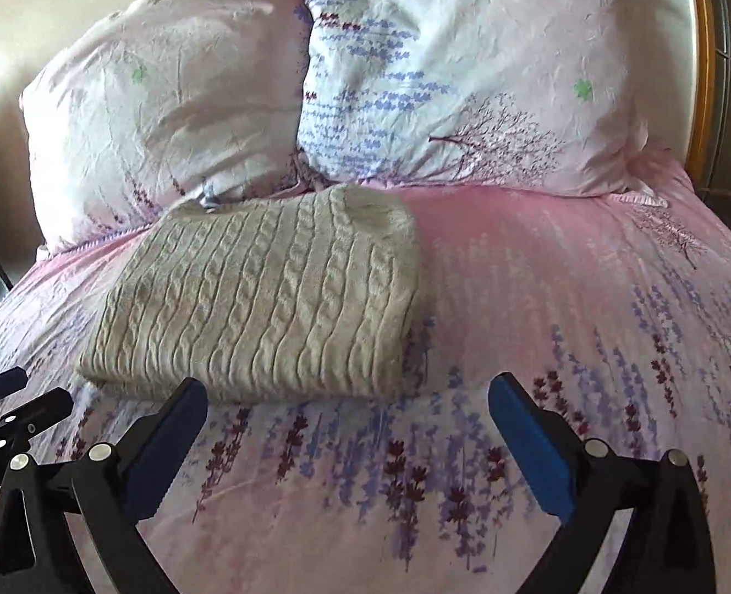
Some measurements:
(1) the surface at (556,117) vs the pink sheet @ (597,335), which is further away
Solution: the surface at (556,117)
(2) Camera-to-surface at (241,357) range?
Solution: 16.7 cm
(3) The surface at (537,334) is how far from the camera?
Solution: 20.7 cm
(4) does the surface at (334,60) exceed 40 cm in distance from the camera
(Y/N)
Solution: N
